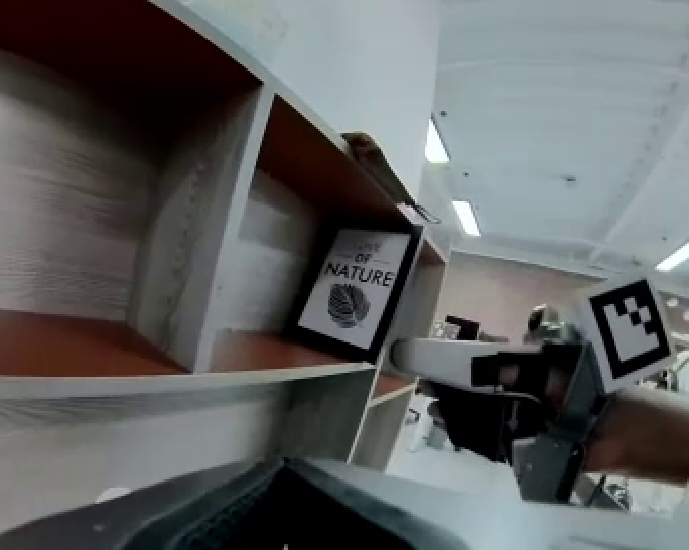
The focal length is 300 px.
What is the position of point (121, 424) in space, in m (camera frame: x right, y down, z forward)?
(-0.232, 0.159, 0.243)

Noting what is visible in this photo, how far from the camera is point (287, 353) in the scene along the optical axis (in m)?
0.320

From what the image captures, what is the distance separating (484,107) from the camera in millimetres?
2259

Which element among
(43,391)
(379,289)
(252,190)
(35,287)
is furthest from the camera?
(379,289)

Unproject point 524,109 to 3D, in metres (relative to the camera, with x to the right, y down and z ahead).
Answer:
(1.400, -1.250, 2.132)

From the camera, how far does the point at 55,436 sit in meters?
0.180

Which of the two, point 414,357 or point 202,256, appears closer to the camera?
point 202,256

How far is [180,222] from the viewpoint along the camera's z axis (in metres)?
0.212

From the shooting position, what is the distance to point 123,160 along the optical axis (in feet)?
0.728

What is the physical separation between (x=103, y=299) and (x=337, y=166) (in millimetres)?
267

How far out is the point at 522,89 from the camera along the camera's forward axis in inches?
76.32

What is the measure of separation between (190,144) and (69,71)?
12.0 cm

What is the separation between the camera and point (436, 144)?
2485mm

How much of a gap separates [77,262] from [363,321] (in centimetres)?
33.7

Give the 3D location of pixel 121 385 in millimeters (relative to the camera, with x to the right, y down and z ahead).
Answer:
(-122, 61, 132)

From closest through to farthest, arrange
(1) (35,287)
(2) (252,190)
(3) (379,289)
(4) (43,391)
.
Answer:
1. (4) (43,391)
2. (1) (35,287)
3. (2) (252,190)
4. (3) (379,289)

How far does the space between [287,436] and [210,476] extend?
473 millimetres

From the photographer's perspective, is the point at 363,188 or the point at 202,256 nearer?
the point at 202,256

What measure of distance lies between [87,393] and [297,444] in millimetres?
434

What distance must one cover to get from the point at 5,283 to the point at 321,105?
1.461ft

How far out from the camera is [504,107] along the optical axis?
7.166 ft

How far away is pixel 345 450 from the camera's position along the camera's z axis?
435 millimetres
